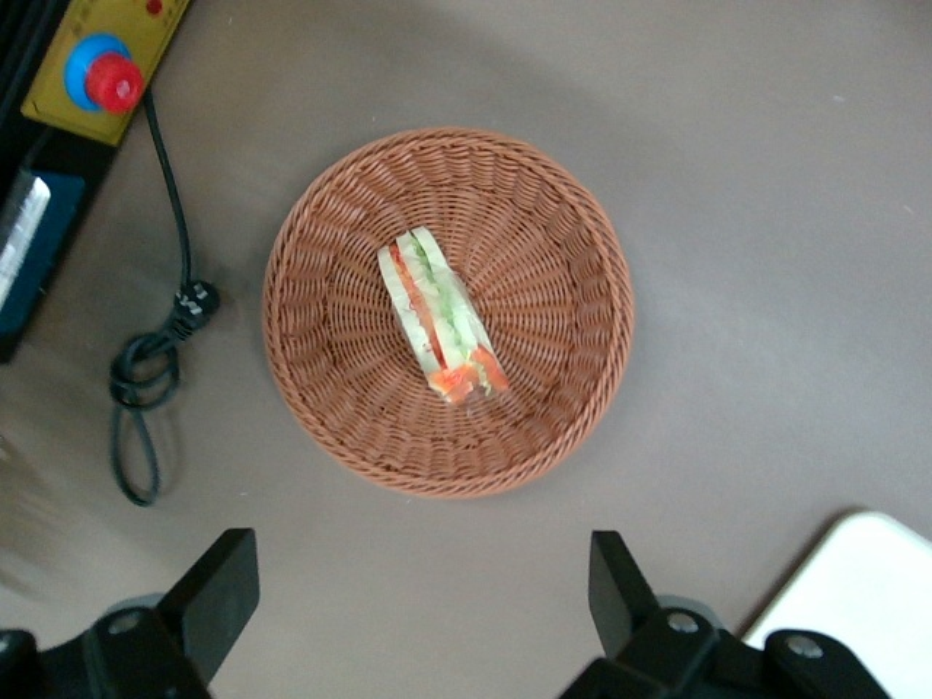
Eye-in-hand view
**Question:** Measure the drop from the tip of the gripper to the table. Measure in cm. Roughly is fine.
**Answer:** 34 centimetres

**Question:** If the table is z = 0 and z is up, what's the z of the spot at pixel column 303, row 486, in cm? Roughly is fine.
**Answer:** 0 centimetres

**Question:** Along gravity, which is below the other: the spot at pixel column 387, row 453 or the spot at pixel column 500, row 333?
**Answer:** The spot at pixel column 500, row 333

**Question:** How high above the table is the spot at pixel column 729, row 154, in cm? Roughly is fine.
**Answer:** 0 centimetres

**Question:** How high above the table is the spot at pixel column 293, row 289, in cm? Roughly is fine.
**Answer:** 4 centimetres

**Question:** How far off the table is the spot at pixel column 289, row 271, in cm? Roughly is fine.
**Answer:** 5 centimetres

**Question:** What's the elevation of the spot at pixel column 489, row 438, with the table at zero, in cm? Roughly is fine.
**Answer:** 2 centimetres

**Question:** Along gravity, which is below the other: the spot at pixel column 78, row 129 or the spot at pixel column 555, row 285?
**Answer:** The spot at pixel column 555, row 285

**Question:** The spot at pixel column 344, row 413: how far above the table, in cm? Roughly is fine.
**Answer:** 3 centimetres

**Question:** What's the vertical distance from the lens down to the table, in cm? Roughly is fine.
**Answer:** 50 centimetres

